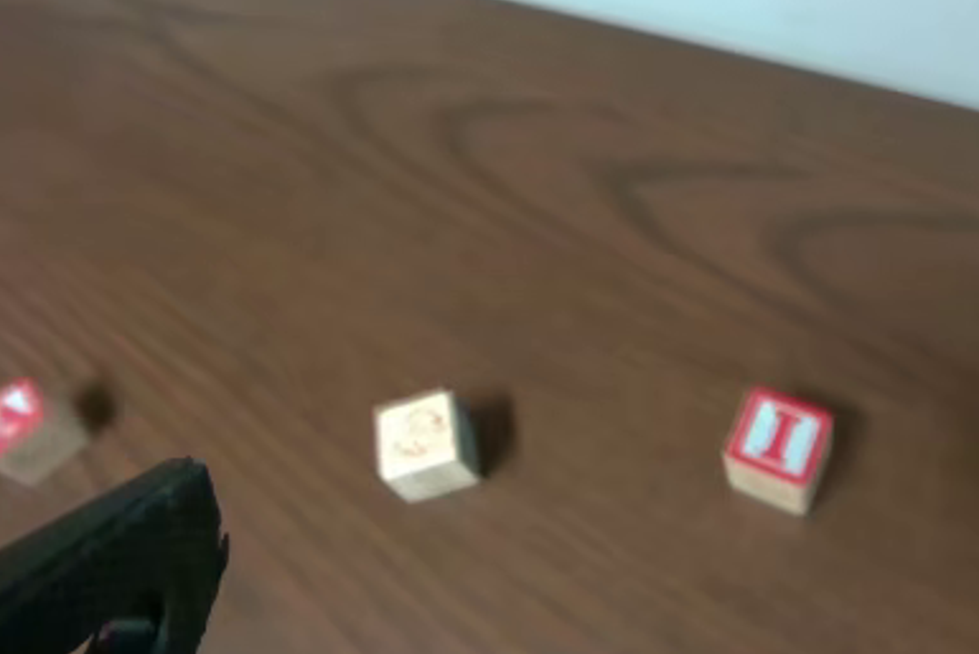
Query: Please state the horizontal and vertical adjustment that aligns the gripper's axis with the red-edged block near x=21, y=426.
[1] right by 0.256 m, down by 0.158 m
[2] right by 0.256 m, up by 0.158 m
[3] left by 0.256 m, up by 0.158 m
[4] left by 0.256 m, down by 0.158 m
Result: 4
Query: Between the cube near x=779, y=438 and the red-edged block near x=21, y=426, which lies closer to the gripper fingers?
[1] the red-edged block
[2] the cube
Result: 2
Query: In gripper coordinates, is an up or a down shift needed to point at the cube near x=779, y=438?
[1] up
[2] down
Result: 2
